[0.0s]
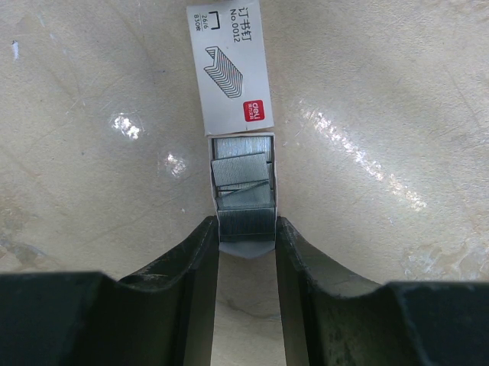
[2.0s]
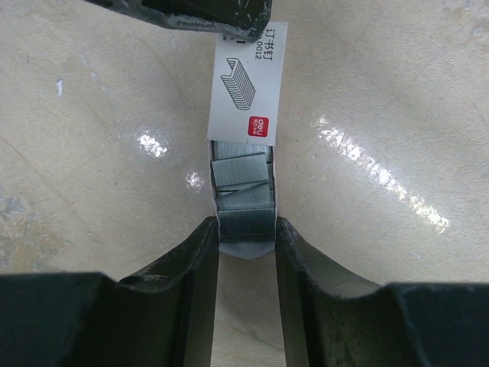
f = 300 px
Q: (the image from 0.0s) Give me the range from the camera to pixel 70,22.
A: About 14.2 centimeters
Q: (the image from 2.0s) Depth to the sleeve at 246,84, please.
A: About 12.8 centimeters
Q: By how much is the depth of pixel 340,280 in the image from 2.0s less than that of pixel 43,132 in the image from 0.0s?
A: 7.7 centimeters
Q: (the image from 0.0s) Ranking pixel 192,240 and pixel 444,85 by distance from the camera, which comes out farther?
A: Pixel 444,85
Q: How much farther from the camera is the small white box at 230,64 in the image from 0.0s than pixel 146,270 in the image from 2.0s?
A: 4.3 centimeters
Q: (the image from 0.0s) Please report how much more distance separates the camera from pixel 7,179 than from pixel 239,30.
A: About 3.2 centimeters
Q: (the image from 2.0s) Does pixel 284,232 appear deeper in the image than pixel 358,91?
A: Nope
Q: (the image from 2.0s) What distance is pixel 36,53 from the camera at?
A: About 15.6 centimeters
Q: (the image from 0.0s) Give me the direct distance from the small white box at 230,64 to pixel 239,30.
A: About 1.4 centimeters
